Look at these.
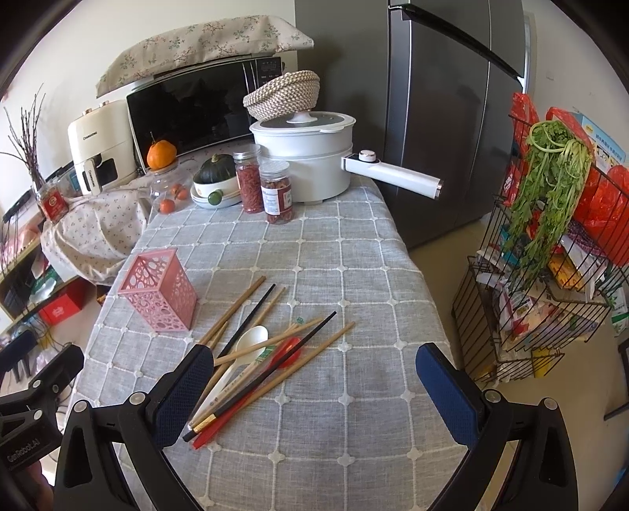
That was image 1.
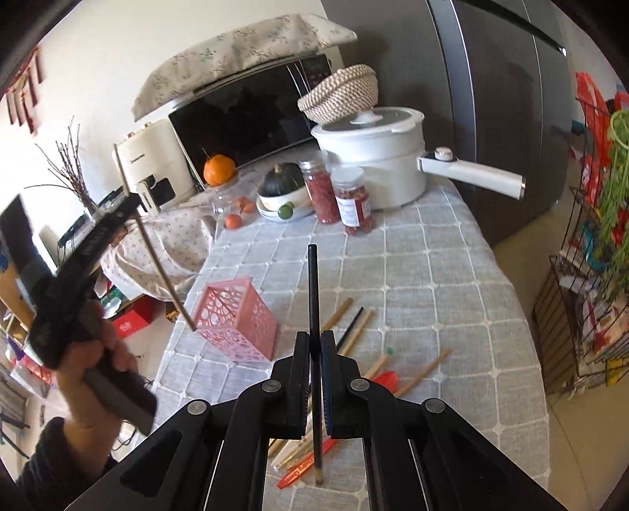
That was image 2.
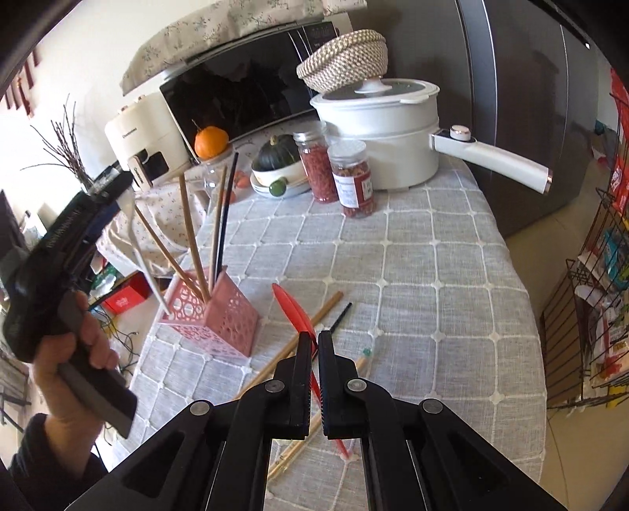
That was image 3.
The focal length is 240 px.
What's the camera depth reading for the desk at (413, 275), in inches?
approx. 11.6 in

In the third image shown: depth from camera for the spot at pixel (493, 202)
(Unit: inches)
approx. 18.0 in

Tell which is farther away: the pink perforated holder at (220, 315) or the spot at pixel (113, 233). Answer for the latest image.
the spot at pixel (113, 233)

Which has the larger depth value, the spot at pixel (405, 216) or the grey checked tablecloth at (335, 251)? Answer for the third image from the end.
the spot at pixel (405, 216)

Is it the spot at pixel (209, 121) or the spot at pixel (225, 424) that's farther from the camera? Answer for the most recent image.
the spot at pixel (209, 121)

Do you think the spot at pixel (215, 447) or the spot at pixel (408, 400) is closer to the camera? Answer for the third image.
the spot at pixel (215, 447)

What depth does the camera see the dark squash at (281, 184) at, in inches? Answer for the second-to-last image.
approx. 19.7 in

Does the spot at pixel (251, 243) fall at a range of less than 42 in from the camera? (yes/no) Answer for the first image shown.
yes

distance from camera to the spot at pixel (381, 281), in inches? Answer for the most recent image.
approx. 11.9 in

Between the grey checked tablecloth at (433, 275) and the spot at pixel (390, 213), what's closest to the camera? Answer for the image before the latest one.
the grey checked tablecloth at (433, 275)

